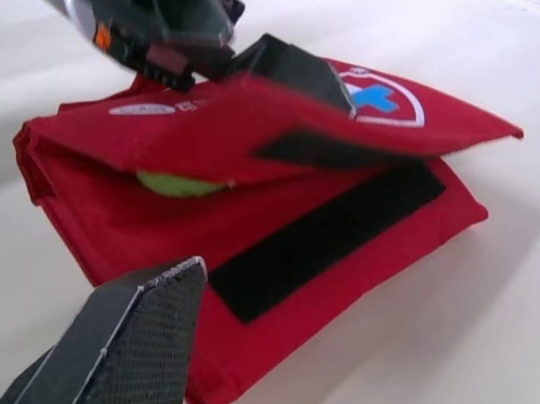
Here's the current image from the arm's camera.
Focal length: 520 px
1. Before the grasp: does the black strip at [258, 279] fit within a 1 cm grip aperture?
No.
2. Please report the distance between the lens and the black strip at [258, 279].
About 19.8 cm.
